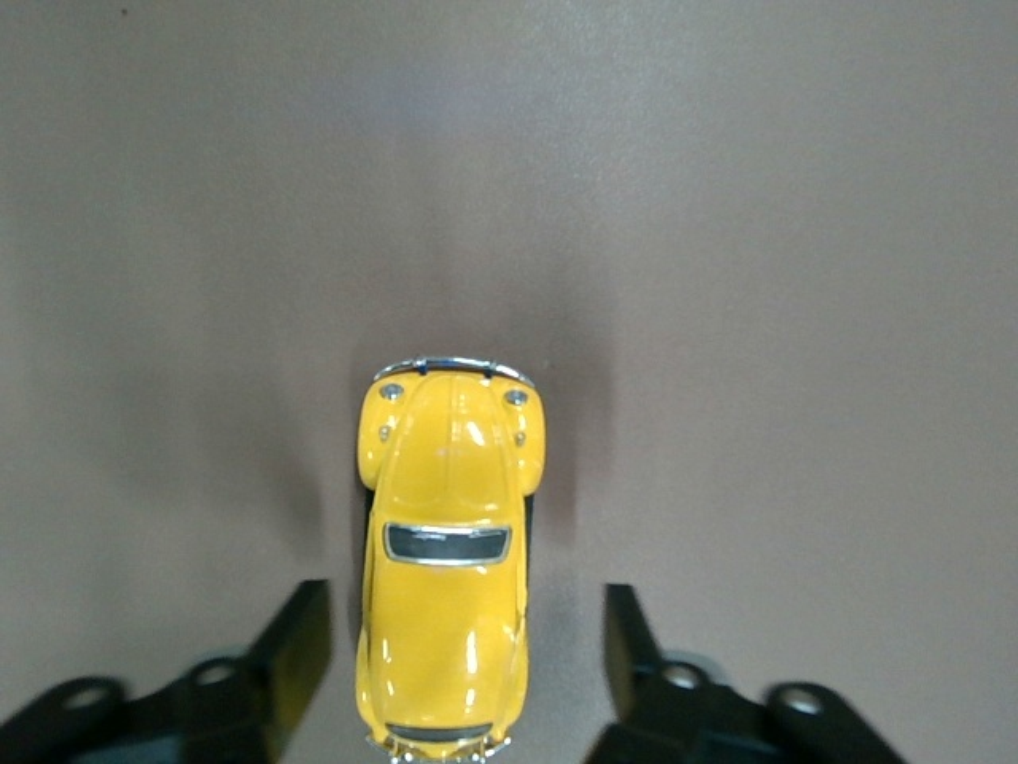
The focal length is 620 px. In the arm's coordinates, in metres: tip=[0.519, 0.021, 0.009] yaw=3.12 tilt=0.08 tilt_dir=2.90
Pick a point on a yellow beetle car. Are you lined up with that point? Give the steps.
Yellow beetle car: at (447, 557)
Where the gripper would land: (472, 608)
Gap right in the picture ≈ -0.006 m
Gap up in the picture ≈ 0.024 m
Picture right, in the arm's axes = (cos(yaw), sin(yaw)) = (cos(3.12), sin(3.12)) = (-1.000, 0.022)
Picture up, in the arm's axes = (-sin(yaw), cos(yaw)) = (-0.022, -1.000)
Move = gap right × picture right + gap up × picture up = -0.006 × (-1.000, 0.022) + 0.024 × (-0.022, -1.000) = (0.005, -0.024) m
New position = tip + move = (0.519, 0.021) + (0.005, -0.024) = (0.524, -0.003) m
Distance to move = √(0.005² + (-0.024)²) = 0.025 m
Lined up (within 0.02 m)? 0.025 ≥ 0.02, so no
